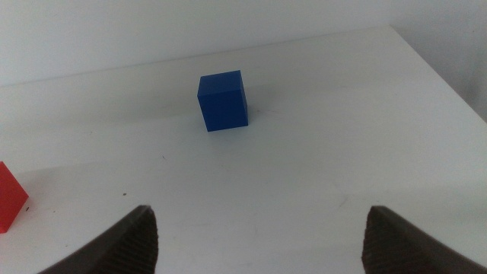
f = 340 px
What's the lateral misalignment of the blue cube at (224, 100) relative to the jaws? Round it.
1 inch to the left.
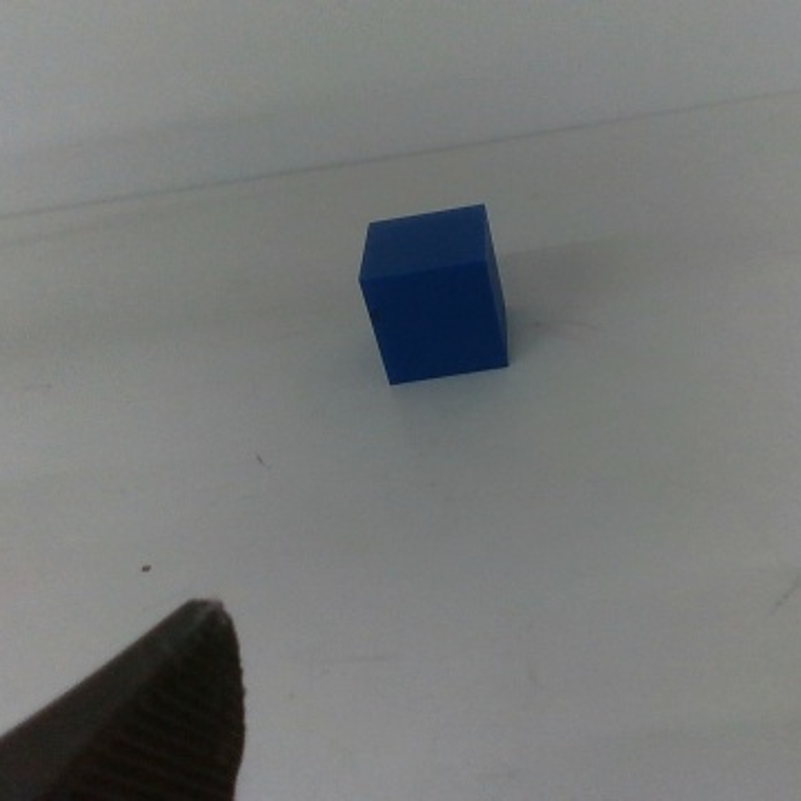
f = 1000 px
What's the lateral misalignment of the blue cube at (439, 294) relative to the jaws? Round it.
1 inch to the left.
